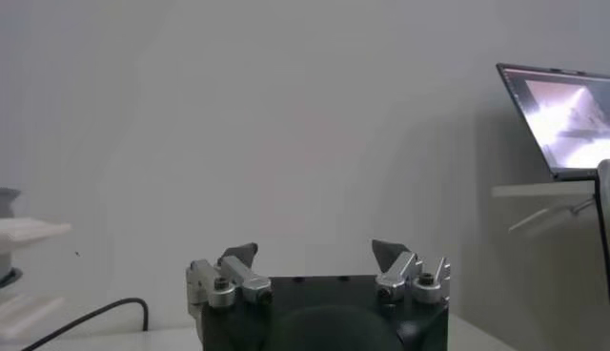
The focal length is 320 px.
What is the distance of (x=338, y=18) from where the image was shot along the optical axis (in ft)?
1.97

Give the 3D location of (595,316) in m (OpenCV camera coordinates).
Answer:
(0.606, 0.284, 0.656)

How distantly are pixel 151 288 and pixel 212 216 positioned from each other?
0.497 ft

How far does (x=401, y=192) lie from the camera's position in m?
0.61

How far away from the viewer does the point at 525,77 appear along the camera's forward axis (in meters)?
0.60

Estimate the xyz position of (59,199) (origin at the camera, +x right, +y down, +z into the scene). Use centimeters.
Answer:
(-39.2, 3.0, 49.2)

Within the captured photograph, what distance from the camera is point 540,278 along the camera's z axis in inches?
26.01

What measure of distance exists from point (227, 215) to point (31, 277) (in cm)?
30.7

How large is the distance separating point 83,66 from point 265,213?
15.10 inches

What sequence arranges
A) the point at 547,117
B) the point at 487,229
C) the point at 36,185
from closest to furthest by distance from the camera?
the point at 36,185 < the point at 547,117 < the point at 487,229

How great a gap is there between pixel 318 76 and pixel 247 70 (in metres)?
0.13

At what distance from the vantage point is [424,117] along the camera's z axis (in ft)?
2.06

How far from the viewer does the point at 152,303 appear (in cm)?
51.1

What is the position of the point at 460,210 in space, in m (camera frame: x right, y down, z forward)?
(0.310, 0.059, 0.631)

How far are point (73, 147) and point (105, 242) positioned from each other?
16.1 cm

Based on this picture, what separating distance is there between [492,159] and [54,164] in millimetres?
805

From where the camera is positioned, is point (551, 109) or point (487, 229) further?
point (487, 229)

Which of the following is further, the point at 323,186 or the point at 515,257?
the point at 515,257

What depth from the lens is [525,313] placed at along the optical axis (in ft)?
2.12

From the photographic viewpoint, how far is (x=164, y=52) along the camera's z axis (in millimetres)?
534

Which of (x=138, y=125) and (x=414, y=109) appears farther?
(x=414, y=109)

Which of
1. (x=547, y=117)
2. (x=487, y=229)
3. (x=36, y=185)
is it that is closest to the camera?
(x=36, y=185)

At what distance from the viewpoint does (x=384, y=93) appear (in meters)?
0.61
